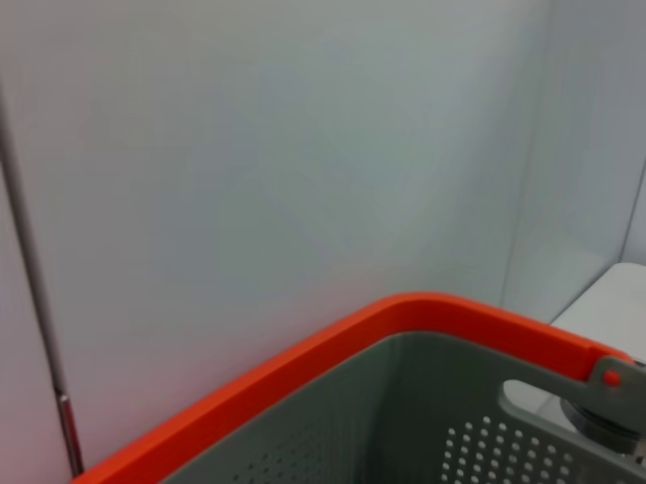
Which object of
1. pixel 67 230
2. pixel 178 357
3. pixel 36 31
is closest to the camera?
pixel 36 31

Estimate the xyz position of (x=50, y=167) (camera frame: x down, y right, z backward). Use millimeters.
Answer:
(-28, -94, -219)

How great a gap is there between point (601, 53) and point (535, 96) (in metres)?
0.122

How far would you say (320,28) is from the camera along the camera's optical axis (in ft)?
0.961

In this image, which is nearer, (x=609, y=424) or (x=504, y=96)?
(x=609, y=424)

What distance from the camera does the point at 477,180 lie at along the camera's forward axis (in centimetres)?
46.0

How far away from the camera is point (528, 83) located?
18.52 inches

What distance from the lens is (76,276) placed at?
24.0 cm

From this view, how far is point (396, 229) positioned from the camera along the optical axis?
0.398 metres

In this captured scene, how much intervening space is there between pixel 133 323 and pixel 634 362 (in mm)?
255

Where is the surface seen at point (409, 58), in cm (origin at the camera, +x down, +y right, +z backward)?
(-10.7, 5.3, -35.1)

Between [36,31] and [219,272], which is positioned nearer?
[36,31]

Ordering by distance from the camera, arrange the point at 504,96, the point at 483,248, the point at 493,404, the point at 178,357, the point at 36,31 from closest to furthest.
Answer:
the point at 36,31, the point at 178,357, the point at 493,404, the point at 504,96, the point at 483,248

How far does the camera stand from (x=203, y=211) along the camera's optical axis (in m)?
0.276

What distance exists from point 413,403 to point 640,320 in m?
0.428

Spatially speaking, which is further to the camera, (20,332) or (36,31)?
(20,332)

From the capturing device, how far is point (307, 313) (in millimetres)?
358

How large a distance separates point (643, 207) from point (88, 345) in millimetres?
765

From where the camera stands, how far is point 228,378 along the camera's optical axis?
32.7cm

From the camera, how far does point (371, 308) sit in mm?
369

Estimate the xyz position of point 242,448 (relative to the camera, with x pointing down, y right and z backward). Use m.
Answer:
(0.102, -0.037, -0.312)

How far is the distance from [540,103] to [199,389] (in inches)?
14.01

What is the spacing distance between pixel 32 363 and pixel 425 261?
0.905 feet
